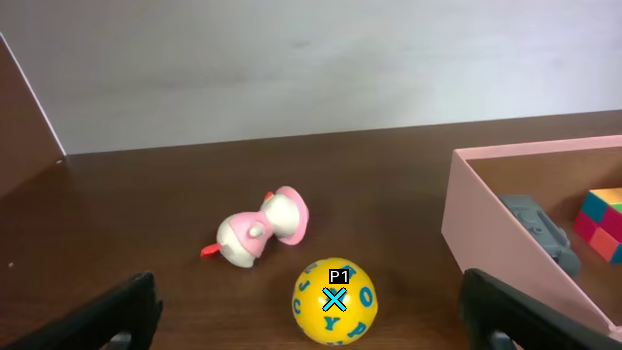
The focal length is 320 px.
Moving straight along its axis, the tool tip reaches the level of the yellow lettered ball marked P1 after 9.4 centimetres.
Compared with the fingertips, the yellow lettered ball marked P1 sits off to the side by 1.6 centimetres right.
